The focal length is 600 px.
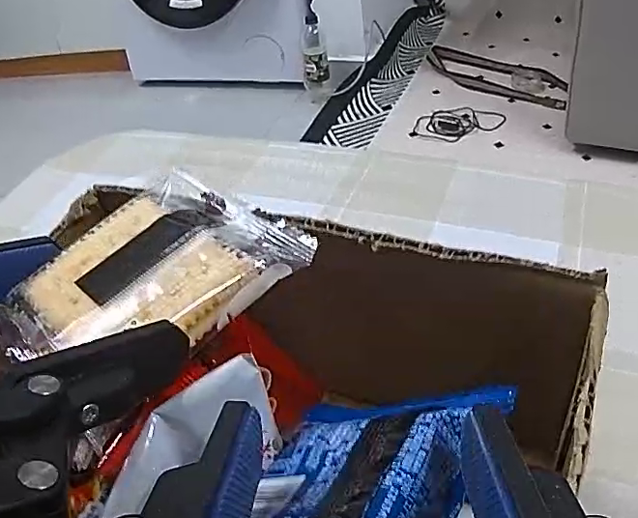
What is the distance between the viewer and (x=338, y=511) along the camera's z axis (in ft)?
0.419

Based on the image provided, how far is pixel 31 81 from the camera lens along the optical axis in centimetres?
234.7

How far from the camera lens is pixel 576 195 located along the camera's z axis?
1.347 feet

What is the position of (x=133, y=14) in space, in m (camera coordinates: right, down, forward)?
(-0.651, -0.847, 1.875)

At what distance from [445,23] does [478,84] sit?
437 mm

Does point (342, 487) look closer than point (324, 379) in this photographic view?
Yes

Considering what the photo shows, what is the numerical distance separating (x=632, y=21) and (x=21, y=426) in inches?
52.65

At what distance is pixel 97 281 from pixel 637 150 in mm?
1410

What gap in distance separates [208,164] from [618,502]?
420 mm

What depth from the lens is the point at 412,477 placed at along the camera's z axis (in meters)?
0.134

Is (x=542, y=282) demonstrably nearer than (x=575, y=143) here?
Yes

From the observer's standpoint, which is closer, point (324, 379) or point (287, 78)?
point (324, 379)

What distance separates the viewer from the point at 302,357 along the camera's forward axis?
10.69 inches

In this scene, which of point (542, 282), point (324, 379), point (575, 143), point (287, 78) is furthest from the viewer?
point (287, 78)

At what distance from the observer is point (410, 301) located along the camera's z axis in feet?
0.752

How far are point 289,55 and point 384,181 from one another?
1.441 m

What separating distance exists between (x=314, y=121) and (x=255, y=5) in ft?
1.416

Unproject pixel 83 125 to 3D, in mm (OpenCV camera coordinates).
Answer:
(-820, -465, 1916)

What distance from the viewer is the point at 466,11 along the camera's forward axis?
193.4cm

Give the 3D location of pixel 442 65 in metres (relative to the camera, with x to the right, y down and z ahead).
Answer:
(0.388, -0.622, 1.802)

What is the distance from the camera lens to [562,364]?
21.3cm

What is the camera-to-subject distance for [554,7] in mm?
1774

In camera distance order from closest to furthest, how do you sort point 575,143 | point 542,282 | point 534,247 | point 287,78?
1. point 542,282
2. point 534,247
3. point 575,143
4. point 287,78
